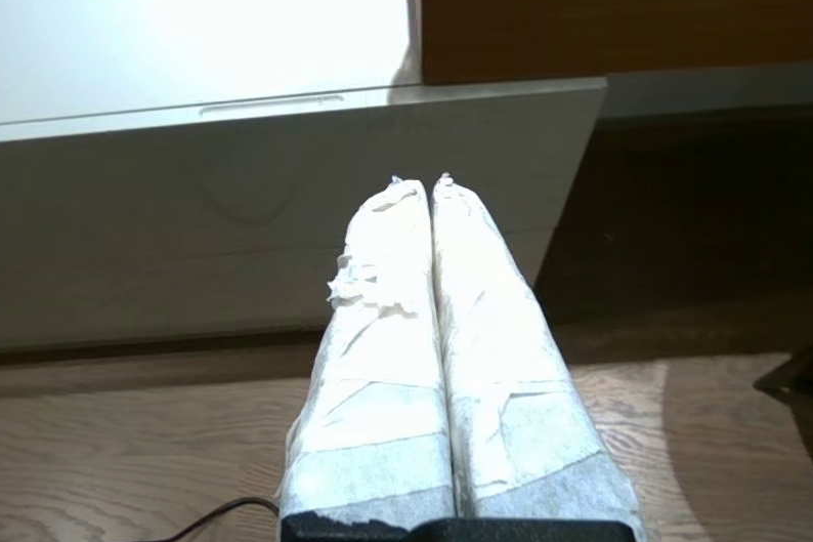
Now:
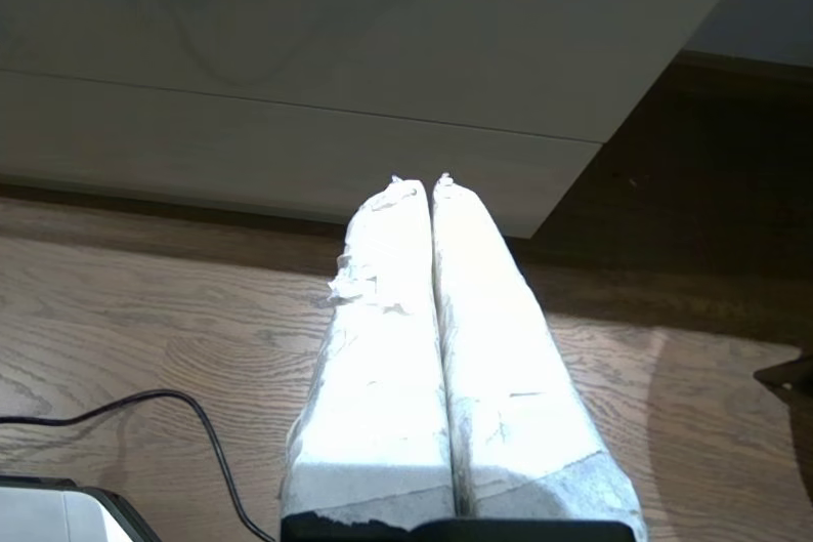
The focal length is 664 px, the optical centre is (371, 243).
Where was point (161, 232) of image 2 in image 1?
[216, 362]
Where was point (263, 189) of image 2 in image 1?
[295, 312]
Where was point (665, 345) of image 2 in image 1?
[668, 375]
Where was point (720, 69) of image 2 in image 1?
[663, 124]
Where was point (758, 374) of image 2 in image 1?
[756, 384]
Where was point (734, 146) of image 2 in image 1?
[690, 187]
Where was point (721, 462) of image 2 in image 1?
[740, 470]
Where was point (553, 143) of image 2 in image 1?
[515, 235]
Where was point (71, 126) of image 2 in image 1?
[135, 296]
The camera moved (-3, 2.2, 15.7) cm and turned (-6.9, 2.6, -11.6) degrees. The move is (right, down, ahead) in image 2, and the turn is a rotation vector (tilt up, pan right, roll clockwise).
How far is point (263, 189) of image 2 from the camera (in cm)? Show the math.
In image 1: (295, 312)
Lens distortion: small
Without the rotation = (295, 312) rotated by (6.9, -2.6, 11.6) degrees = (261, 213)
Parallax in y = 213 − 189 = 24 px
Pixels from centre = 213 − 243 = -30 px
Depth = (focal length × move down − pixels from centre × move ahead) / parallax = (664 × 2.2 − (-30) × 15.7) / 24 = (1460.8 − (-471)) / 24 = 1931.8 / 24 = 80.5 cm
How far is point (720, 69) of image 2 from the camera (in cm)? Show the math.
In image 1: (663, 124)
Lens distortion: small
Without the rotation = (663, 124) rotated by (6.9, -2.6, 11.6) degrees = (660, 102)
Parallax in x = 660 − 720 = -60 px
Pixels from centre = 660 − 371 = 289 px
Depth = (focal length × move right − pixels from centre × move ahead) / parallax = (664 × (-3) − 289 × 15.7) / (-60) = (-1992 − 4537.3) / (-60) = -6529.3 / (-60) = 108.8 cm
